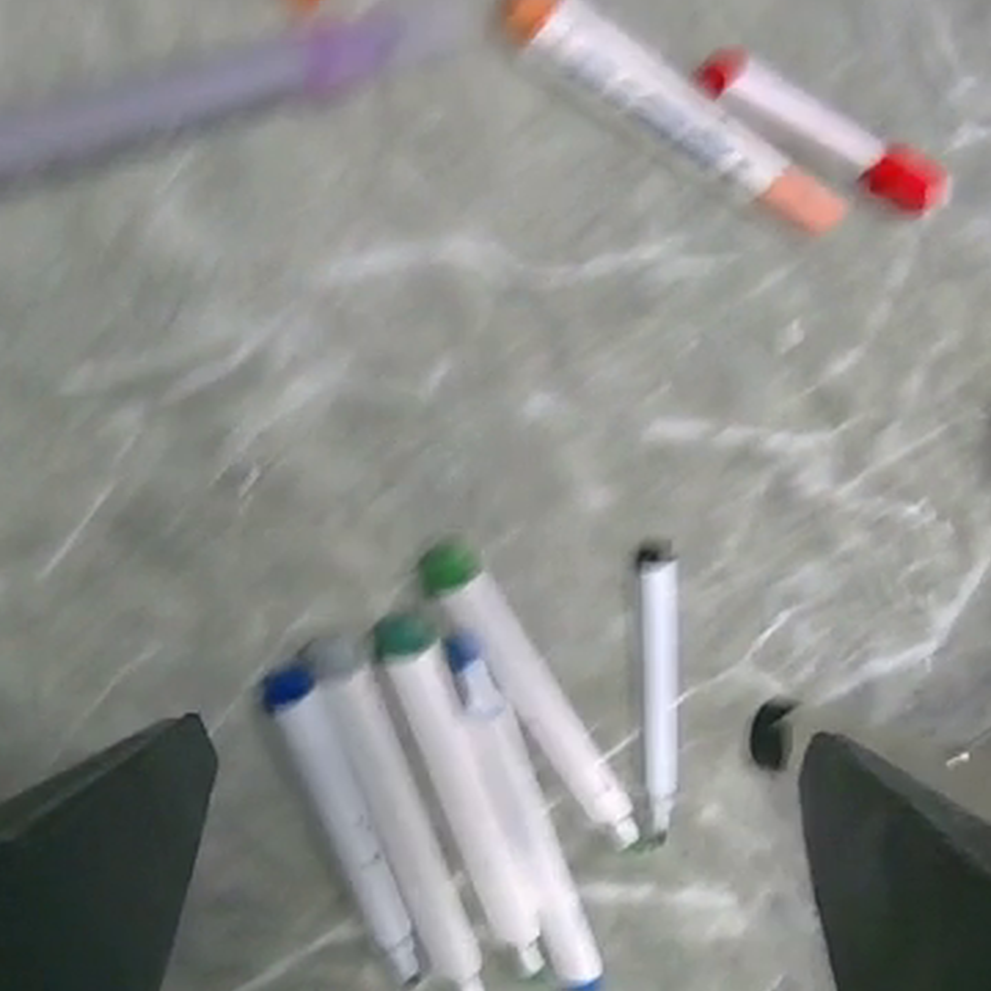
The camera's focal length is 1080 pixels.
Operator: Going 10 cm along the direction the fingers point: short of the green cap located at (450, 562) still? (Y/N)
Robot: N
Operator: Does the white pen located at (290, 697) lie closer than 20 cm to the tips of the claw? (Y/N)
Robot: Y
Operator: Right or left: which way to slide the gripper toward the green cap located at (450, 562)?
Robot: left
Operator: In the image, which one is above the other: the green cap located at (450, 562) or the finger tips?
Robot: the green cap located at (450, 562)
